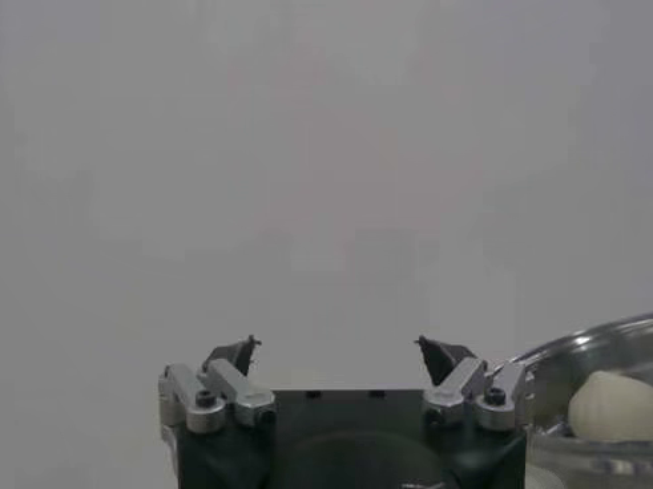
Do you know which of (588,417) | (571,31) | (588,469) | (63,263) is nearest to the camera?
(588,469)

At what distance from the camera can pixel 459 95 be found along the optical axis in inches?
25.57

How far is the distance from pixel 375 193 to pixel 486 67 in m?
0.256

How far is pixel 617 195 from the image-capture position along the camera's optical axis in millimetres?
681

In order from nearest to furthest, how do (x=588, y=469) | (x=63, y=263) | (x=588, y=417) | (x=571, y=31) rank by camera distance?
(x=588, y=469) → (x=588, y=417) → (x=63, y=263) → (x=571, y=31)

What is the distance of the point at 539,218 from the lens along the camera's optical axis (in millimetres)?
661

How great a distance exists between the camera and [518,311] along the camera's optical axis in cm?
65.7

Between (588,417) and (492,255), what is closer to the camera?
(588,417)

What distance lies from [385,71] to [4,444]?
0.710m

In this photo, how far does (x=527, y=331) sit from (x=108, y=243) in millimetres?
609

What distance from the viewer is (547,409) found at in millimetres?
420

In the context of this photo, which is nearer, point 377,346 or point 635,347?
point 635,347

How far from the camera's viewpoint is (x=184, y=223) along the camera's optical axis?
58.6 cm

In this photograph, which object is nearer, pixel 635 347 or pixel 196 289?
pixel 635 347

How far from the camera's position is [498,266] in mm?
652

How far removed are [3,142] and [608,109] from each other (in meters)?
0.864

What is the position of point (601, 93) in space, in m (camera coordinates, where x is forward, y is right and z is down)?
(0.676, 0.421, -0.231)

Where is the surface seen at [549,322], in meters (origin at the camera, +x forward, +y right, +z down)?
(0.664, 0.336, 0.117)

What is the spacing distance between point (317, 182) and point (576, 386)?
1.277 ft

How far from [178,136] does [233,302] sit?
237mm

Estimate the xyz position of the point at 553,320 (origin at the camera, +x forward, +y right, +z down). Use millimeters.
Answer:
(666, 343, 115)

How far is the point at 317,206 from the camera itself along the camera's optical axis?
61.5cm

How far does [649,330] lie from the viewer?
43.9cm
